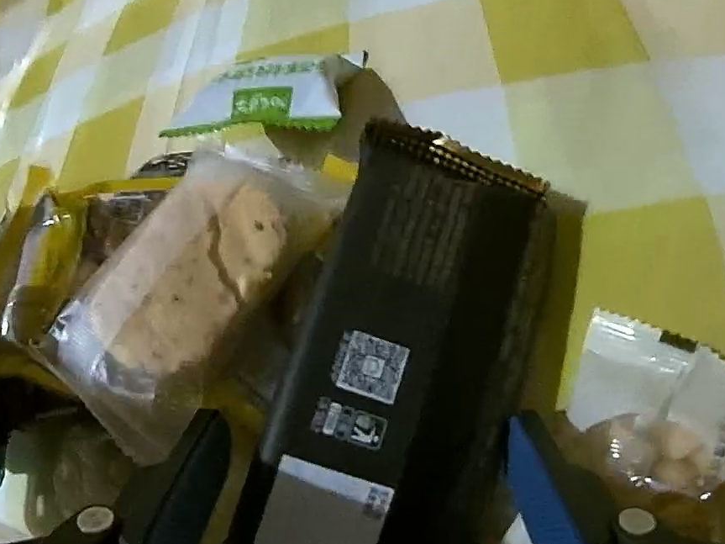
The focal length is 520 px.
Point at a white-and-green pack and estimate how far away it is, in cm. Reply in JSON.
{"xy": [281, 91], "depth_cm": 16.0}
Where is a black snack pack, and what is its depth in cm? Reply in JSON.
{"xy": [356, 524], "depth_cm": 9.9}
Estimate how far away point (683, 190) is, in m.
0.130
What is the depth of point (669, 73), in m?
0.143
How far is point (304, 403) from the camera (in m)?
0.107
